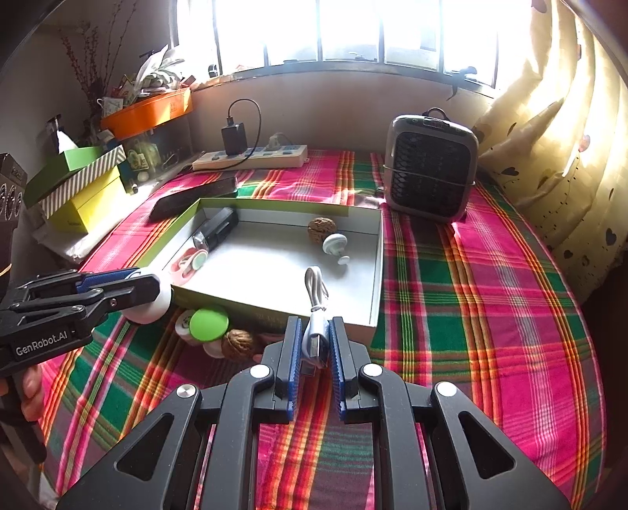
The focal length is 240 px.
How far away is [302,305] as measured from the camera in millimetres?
209

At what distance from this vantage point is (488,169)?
0.408 metres

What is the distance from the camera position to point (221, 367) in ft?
0.554

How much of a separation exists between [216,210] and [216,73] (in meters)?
0.499

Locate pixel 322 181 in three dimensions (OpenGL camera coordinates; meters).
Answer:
(0.016, 0.136, -0.388)

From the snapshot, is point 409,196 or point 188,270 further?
point 409,196

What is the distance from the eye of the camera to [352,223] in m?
0.268

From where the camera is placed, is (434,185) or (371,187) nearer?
(434,185)

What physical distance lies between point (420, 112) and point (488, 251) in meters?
0.365

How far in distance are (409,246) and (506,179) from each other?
0.419 meters

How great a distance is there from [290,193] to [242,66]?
0.504m

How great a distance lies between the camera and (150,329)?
193 mm

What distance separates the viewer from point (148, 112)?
380mm

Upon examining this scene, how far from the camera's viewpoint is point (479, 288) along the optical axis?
0.686ft

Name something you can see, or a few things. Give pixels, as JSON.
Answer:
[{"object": "USB cable", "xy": [316, 297]}]

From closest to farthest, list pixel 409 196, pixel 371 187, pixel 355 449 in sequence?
1. pixel 355 449
2. pixel 409 196
3. pixel 371 187

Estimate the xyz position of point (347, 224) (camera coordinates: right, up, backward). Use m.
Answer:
(0.040, 0.045, -0.271)

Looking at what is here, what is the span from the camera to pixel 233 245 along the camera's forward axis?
0.892 feet
